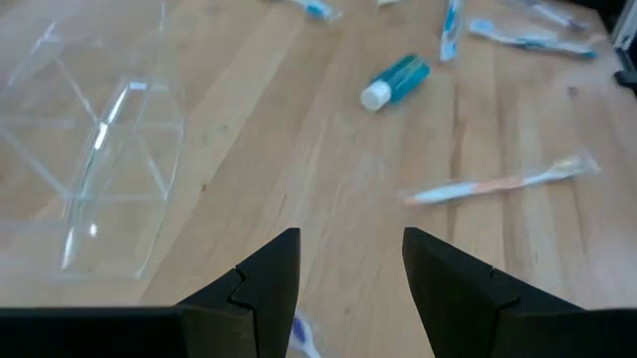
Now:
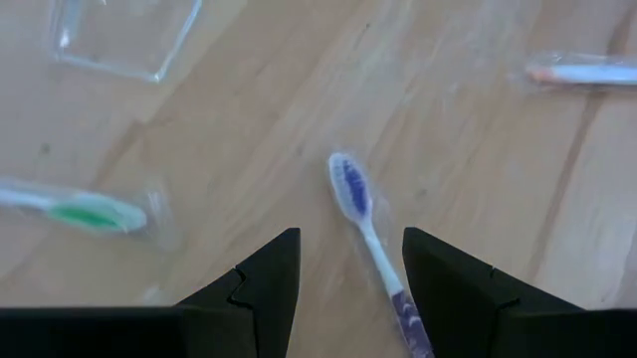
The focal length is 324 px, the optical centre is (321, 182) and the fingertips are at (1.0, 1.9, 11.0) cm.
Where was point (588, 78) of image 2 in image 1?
[444, 196]
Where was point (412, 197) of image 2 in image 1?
[340, 316]
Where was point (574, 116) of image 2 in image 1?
[443, 224]
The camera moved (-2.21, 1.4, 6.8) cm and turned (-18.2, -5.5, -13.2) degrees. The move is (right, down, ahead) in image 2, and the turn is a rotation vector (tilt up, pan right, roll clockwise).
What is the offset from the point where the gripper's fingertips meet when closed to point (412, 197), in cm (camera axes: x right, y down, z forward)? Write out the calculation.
Same point in image 1: (340, 316)
Lens distortion: small
Corrected for the turn = (340, 316) rotated by (18.2, 5.5, 13.2) degrees = (351, 212)
Disparity in x = 351 - 412 = -61 px
Pixels from centre = 351 - 321 = 30 px
Depth = (focal length * move right - pixels from centre * move ahead) / disparity = (324 * (-2.21) - 30 * 6.8) / (-61) = (-716.04 - 204) / (-61) = -920.04 / (-61) = 15.1 cm
Right of the camera = (x - centre x) * depth / focal length = (412 - 321) * 15.1 / 324 = 4.2 cm
Down from the camera = (y - centre y) * depth / focal length = (197 - 182) * 15.1 / 324 = 0.7 cm
Offset = (right, down, depth) - fingertips = (4.2, 0.7, 15.1) - (1.0, 1.9, 11.0) = (3.2, -1.2, 4.1) cm
If I closed now, would that point be between the fingertips? no
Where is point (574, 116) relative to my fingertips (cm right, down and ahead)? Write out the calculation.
Same point in image 1: (443, 224)
Lens distortion: small
Corrected for the turn = (443, 224) rotated by (18.2, 5.5, 13.2) degrees = (478, 152)
Disparity in x = 478 - 574 = -96 px
Pixels from centre = 478 - 321 = 157 px
Depth = (focal length * move right - pixels from centre * move ahead) / disparity = (324 * (-2.21) - 157 * 6.8) / (-96) = (-716.04 - 1067.6) / (-96) = -1783.64 / (-96) = 18.6 cm
Right of the camera ~ 14.8 cm
Down from the camera ~ -3.8 cm
Offset = (right, down, depth) - fingertips = (14.8, -3.8, 18.6) - (1.0, 1.9, 11.0) = (13.8, -5.7, 7.6) cm
If I closed now, would that point be between the fingertips? no
